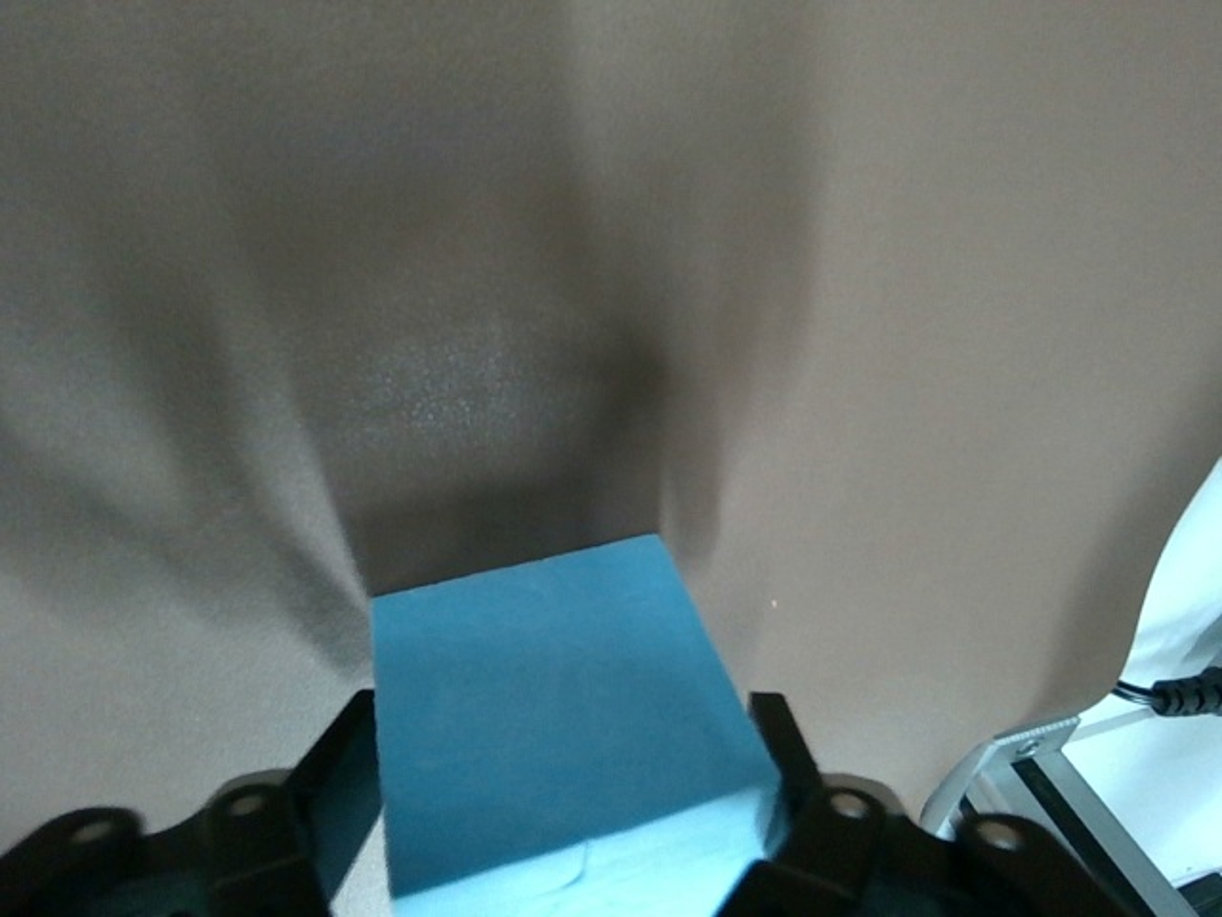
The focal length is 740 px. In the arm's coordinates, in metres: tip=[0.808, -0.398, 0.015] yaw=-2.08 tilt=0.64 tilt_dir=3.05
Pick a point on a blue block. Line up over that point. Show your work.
Blue block: pixel (564, 738)
Spot straight below the gripper: (550, 677)
Offset right in the picture ≈ -0.004 m
Offset up in the picture ≈ 0.042 m (measured parallel to the ground, though from here the point appears below the landing spot)
Picture right, in the arm's axes = (cos(yaw), sin(yaw)) = (cos(-2.08), sin(-2.08)) = (-0.487, -0.873)
Picture up, in the arm's axes = (-sin(yaw), cos(yaw)) = (0.873, -0.487)
Move = offset right × picture right + offset up × picture up = -0.004 × (-0.487, -0.873) + 0.042 × (0.873, -0.487) = (0.039, -0.017) m
Goal = tip + move = (0.808, -0.398) + (0.039, -0.017) = (0.847, -0.415) m
Length of the move = √(0.039² + (-0.017)²) = 0.043 m
Lined up to begin with (within 0.02 m)? 0.043 ≥ 0.02, so no
